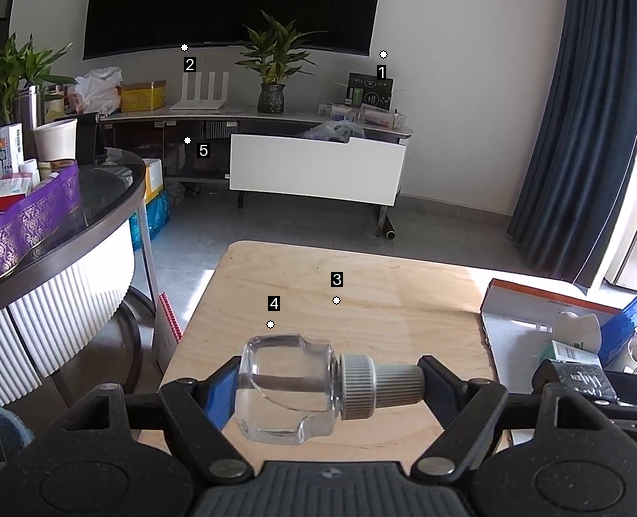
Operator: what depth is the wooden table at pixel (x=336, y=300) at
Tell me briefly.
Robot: Close to 391 millimeters.
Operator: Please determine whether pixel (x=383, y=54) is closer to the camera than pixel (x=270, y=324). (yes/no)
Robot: no
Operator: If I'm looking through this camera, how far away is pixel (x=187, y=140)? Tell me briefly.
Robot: Close to 1296 millimeters.
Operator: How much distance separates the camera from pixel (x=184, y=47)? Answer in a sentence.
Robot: I'd estimate 1290 millimeters.
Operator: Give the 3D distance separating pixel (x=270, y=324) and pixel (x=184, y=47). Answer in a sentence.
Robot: The distance is about 1498 millimeters.
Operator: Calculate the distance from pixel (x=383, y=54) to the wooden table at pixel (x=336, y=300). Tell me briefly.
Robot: Roughly 1351 millimeters.
